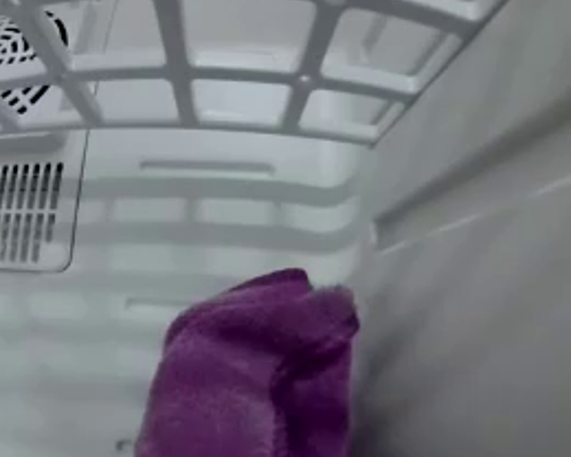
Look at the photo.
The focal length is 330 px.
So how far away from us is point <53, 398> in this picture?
10.1 cm.
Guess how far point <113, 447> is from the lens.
10.0 cm.
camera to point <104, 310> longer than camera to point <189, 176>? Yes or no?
No.
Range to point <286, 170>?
14.2 cm.
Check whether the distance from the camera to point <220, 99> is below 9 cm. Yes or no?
No.
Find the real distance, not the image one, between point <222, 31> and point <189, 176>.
7.8 cm.
